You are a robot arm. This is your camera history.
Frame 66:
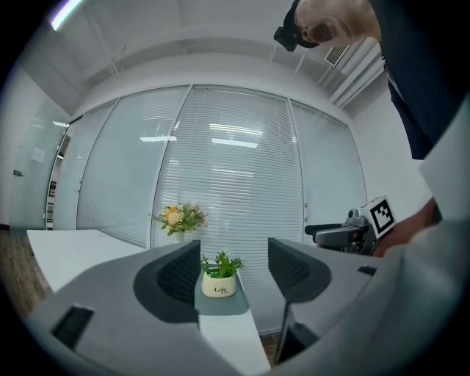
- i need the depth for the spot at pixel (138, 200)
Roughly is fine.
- 60 centimeters.
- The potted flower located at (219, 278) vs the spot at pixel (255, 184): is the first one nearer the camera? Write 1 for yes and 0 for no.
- 1
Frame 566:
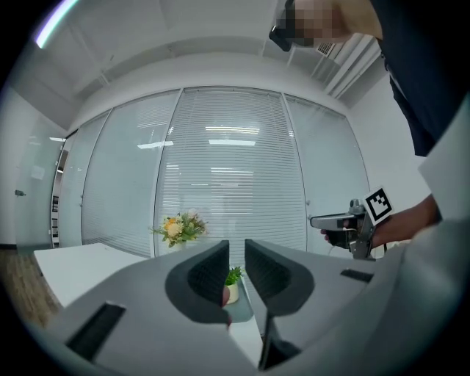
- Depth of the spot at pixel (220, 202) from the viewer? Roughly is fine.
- 65 centimeters.
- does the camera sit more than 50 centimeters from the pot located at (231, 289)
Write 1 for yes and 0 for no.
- 0
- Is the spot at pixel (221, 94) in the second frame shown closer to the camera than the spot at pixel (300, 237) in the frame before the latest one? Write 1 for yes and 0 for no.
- 0
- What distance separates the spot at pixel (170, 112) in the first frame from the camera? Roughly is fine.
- 72 centimeters.
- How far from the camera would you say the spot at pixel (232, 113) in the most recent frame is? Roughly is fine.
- 78 centimeters.
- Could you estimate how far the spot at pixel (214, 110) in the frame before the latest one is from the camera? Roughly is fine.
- 79 centimeters.
